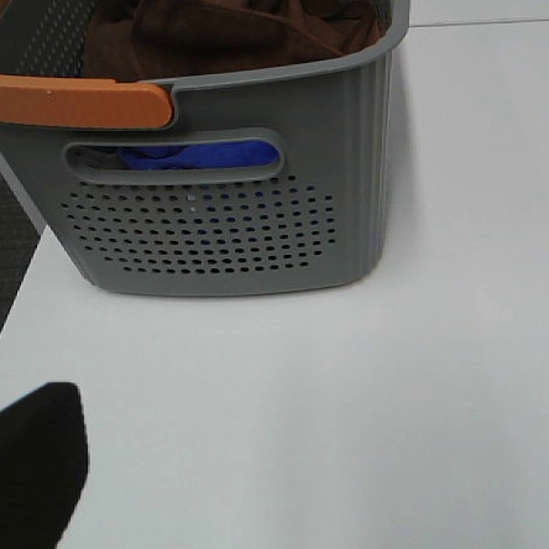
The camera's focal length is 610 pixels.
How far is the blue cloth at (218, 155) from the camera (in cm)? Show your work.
Physical span ≈ 9.0 cm
Endpoints: (122, 160), (277, 152)
Apparent span = √((277 − 122)² + (160 − 152)²) = 155 px
Depth = focal length × physical span / apparent span = 610 × 9.0 / 155 = 35.4 cm
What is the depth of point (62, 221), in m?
0.392
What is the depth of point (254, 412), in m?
0.390
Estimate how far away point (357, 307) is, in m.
0.439
